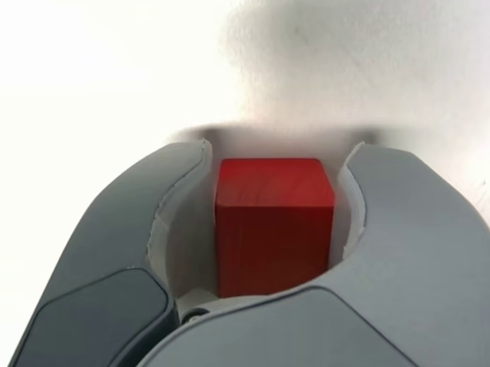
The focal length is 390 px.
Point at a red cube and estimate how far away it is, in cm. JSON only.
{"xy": [274, 201], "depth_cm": 12.5}
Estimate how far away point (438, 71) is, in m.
0.136
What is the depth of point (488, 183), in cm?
15.2
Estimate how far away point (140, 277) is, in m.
0.076
